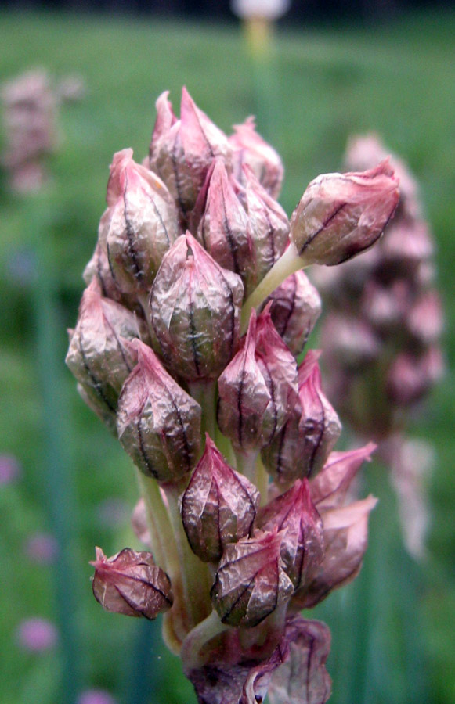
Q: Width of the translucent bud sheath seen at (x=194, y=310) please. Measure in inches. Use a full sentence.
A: The real-world width of the translucent bud sheath seen at (x=194, y=310) is close to 0.3 inches.
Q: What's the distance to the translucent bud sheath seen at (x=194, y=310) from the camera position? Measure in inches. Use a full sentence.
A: The distance between the lens and the translucent bud sheath seen at (x=194, y=310) is 3.6 inches.
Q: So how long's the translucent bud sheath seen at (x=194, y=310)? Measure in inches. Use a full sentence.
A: A ruler laid along the translucent bud sheath seen at (x=194, y=310) would read about 0.5 inches.
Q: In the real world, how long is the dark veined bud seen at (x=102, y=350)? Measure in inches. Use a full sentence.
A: In the real world, the longest dimension of the dark veined bud seen at (x=102, y=350) is about 0.5 inches.
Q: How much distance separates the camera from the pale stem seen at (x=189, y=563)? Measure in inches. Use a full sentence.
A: The camera sees the pale stem seen at (x=189, y=563) at a depth of 3.8 inches.
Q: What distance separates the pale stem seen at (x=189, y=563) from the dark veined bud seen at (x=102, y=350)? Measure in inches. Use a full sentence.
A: Taking depth into account, the pale stem seen at (x=189, y=563) and the dark veined bud seen at (x=102, y=350) are 0.7 inches apart.
